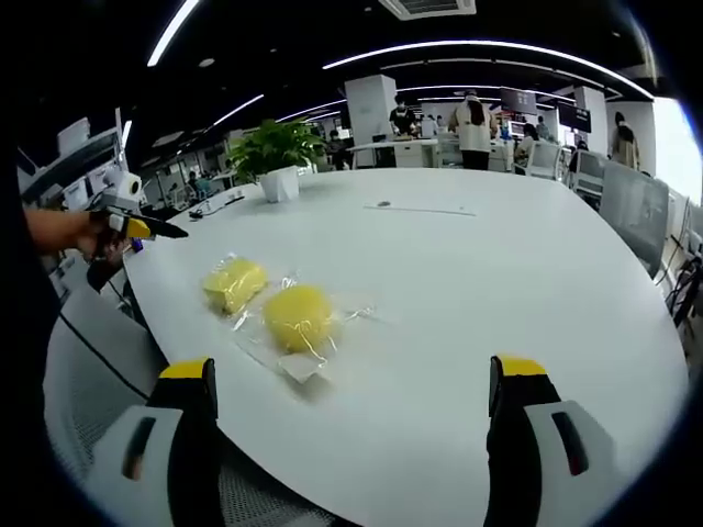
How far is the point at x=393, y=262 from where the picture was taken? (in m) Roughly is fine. 0.36 m
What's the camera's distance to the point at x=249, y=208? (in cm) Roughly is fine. 89 cm
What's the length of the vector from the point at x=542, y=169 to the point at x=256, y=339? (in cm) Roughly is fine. 268 cm
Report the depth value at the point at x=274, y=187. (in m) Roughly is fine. 0.81 m
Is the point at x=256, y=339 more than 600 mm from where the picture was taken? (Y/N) N
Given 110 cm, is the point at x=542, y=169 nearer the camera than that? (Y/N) N
